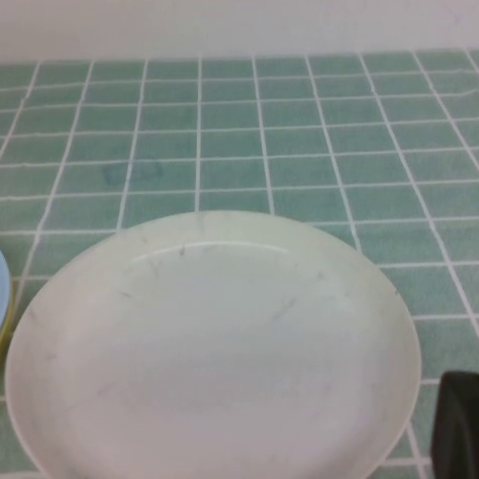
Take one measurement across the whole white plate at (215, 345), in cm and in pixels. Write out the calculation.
Physical size ≈ 19.7 cm
Edges: (11, 345), (417, 345)
Apparent size = 417 - 11 = 406 px
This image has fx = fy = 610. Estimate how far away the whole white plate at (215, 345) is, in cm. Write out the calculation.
Depth = focal length · physical size / apparent size = 610 · 19.7 / 406 = 29.6 cm
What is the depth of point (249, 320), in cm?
33.0
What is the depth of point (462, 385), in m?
0.105
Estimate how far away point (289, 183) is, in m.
0.438
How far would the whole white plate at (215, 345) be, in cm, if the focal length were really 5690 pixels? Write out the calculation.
Depth = focal length · physical size / apparent size = 5690 · 19.7 / 406 = 276.1 cm
